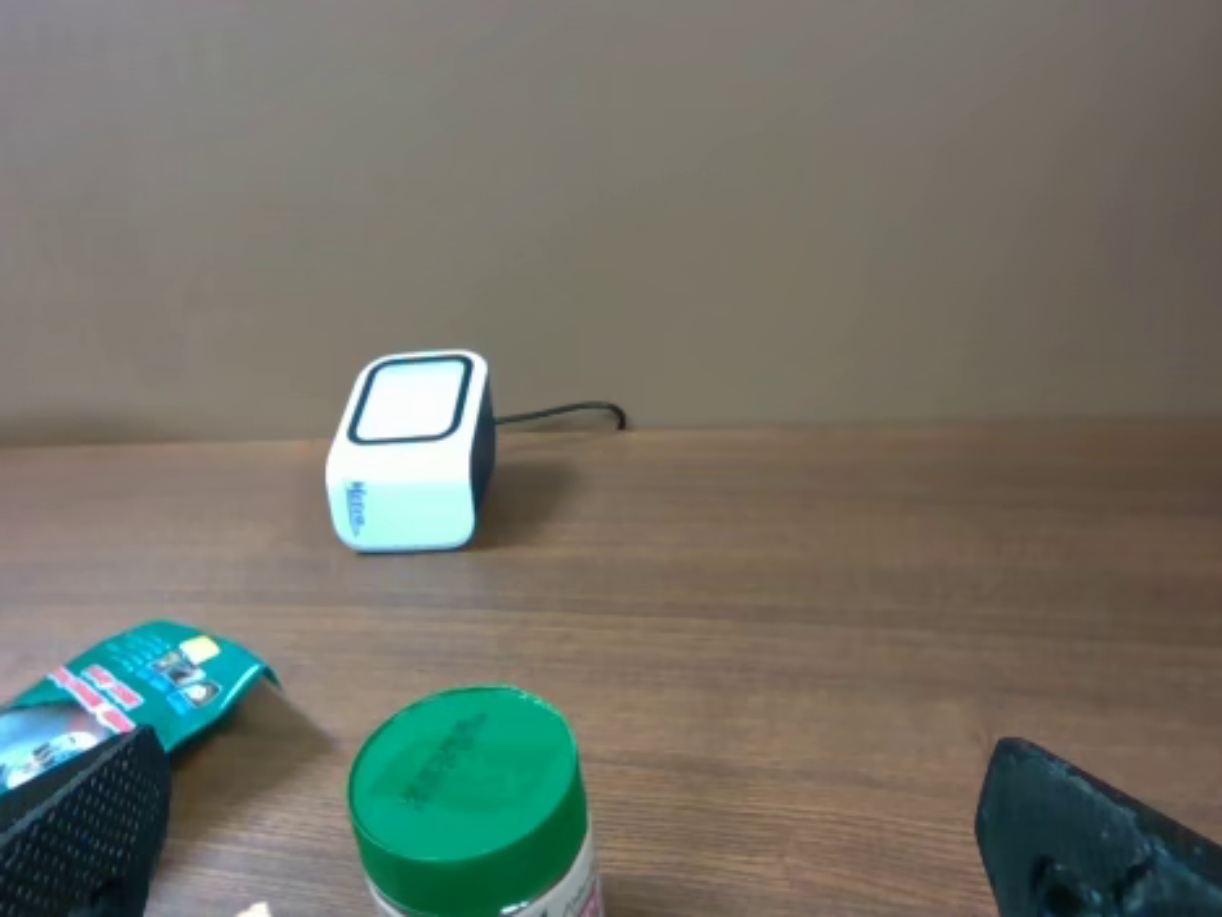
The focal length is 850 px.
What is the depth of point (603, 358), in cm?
62.3
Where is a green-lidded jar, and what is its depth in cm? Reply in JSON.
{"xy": [470, 808], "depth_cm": 22.1}
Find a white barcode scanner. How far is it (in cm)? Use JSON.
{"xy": [410, 449], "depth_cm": 50.1}
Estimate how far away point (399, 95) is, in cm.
56.2
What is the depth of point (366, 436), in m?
0.52
